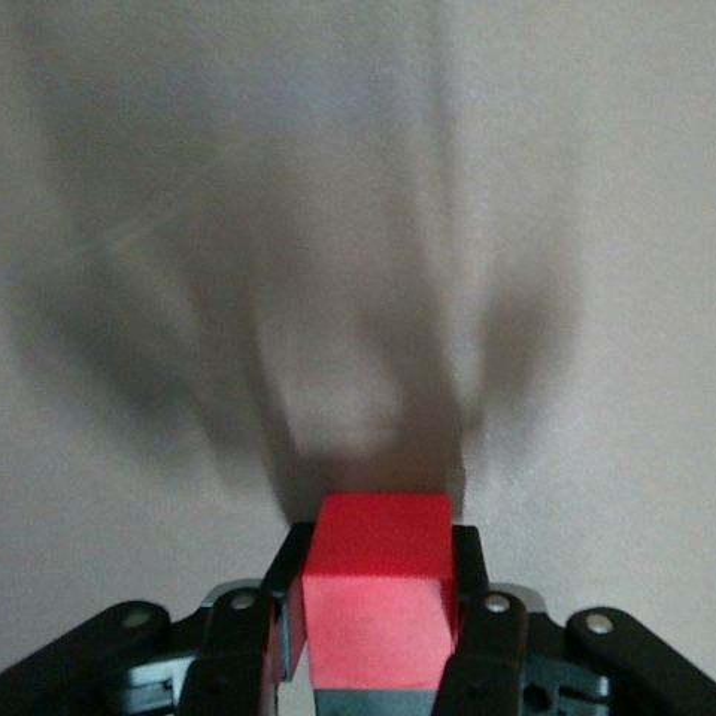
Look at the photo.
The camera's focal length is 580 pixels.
Question: the red block how wide
Measure in centimeters. No need to be exact. Just the number.
Answer: 3

Question: what depth is the red block at
Measure in centimeters. No need to be exact. Just the number.
Answer: 13

